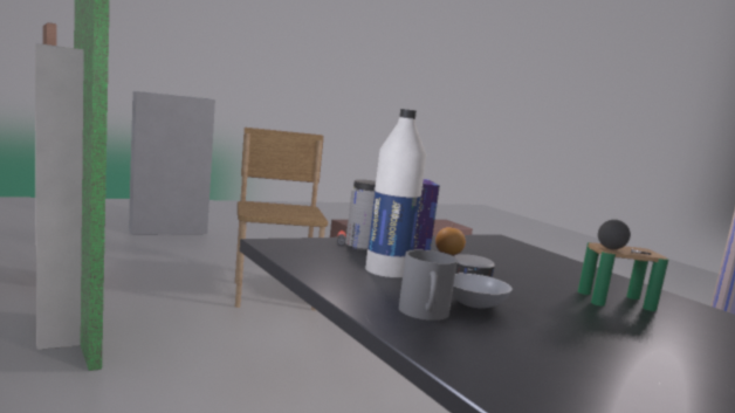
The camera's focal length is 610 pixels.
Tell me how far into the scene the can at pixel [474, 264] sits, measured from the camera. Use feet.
roughly 3.9 feet
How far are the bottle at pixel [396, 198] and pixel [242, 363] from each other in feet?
roughly 4.9 feet
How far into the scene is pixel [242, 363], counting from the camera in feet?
roughly 7.7 feet
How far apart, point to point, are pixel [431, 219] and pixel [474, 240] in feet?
roughly 1.1 feet
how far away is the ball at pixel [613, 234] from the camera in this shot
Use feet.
roughly 3.7 feet
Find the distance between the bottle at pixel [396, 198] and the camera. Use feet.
roughly 3.7 feet
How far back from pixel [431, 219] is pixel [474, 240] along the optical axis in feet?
roughly 0.9 feet
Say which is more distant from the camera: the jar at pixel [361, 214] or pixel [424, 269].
the jar at pixel [361, 214]
